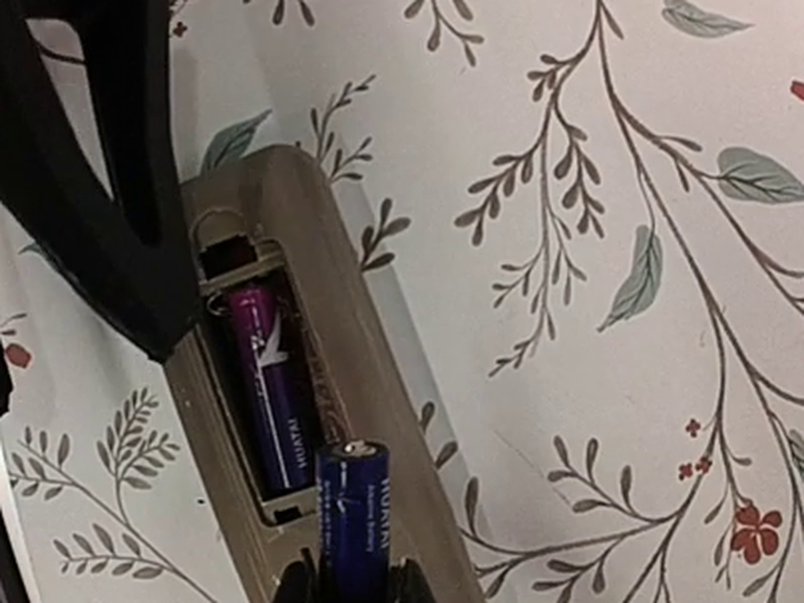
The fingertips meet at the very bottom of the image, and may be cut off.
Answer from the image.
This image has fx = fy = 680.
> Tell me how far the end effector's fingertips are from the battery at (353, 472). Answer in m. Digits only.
0.023
